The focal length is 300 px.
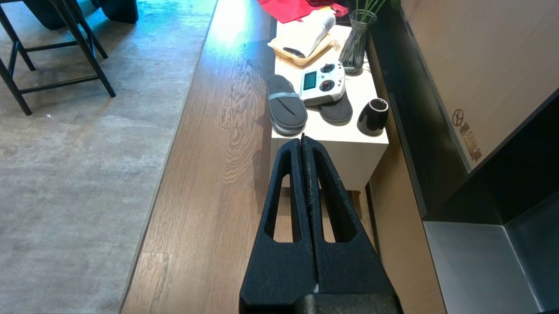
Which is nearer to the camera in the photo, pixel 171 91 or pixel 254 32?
pixel 171 91

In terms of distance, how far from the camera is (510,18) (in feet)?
1.97

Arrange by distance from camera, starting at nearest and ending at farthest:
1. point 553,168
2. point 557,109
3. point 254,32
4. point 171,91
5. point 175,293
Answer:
point 557,109 → point 553,168 → point 175,293 → point 171,91 → point 254,32

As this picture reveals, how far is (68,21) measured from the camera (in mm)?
1261

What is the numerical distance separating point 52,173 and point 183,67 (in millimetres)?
889

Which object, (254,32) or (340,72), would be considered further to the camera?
(254,32)

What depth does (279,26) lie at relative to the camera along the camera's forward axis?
4.433 feet

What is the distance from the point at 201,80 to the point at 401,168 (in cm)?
120.4

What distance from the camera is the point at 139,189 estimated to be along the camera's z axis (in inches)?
49.28

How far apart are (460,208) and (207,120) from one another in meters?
1.17

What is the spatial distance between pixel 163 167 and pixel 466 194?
115.4 cm

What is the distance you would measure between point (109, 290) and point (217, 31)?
1.66 meters

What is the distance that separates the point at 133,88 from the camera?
1624mm

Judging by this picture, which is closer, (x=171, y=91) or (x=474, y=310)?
(x=474, y=310)

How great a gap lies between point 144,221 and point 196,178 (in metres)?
0.27

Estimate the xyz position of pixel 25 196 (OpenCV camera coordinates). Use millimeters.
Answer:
(-1054, 163, 1201)

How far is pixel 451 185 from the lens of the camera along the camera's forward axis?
761 mm

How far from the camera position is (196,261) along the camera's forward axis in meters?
1.09

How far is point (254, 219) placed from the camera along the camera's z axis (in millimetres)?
1197

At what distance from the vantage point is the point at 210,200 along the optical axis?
4.082ft

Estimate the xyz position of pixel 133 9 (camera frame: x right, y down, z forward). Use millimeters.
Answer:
(-966, -970, 1929)

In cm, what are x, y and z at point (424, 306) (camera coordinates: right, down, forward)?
(39.4, 40.8, 80.4)

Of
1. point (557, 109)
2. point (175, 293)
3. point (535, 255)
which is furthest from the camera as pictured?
point (175, 293)
